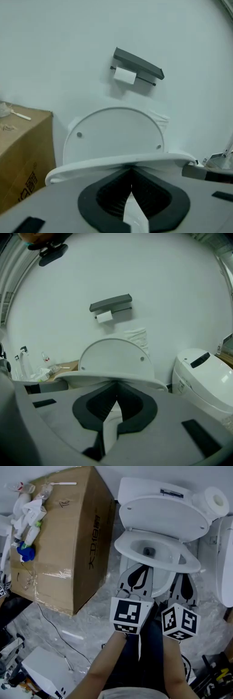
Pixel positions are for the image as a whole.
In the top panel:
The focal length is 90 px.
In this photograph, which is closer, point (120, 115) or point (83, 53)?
point (120, 115)

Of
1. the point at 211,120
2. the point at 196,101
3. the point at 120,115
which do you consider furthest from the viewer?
the point at 211,120

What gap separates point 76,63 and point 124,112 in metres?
0.394

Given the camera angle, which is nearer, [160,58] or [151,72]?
[151,72]

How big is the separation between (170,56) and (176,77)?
5.81 inches

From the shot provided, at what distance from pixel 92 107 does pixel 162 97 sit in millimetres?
457

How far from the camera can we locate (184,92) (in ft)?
1.865

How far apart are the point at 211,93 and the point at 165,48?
672 mm

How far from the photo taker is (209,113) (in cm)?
69.3

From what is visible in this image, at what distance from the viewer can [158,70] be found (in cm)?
45.7

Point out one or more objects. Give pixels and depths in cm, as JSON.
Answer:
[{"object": "lid", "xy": [115, 133], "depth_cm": 26.5}]

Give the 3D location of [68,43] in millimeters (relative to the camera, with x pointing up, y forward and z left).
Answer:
(376, 388, 258)

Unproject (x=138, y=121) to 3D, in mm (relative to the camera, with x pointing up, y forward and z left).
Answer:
(-14, 268, -65)

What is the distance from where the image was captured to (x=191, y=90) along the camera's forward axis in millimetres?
570

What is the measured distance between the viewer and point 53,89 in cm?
45.6

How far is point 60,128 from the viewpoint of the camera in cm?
53.4

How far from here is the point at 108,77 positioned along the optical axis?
481mm

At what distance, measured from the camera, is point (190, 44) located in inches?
17.41
